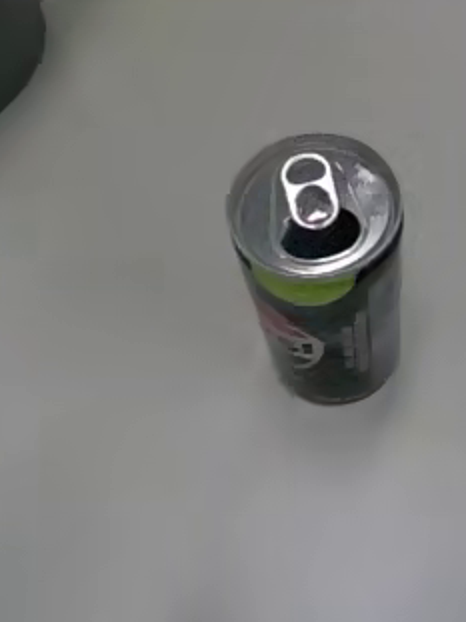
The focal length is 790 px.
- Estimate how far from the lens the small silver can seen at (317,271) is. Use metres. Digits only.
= 0.221
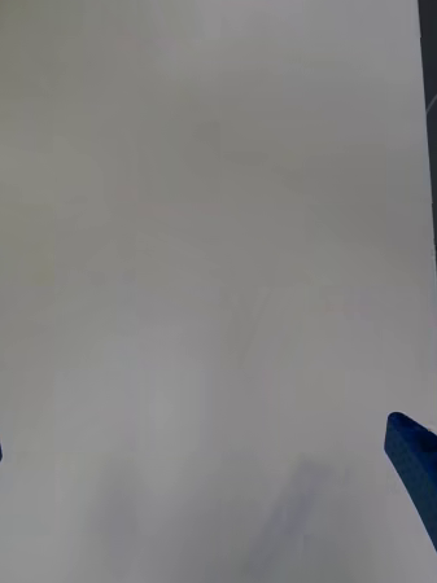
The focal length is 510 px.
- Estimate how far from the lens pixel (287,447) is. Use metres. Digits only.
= 0.346
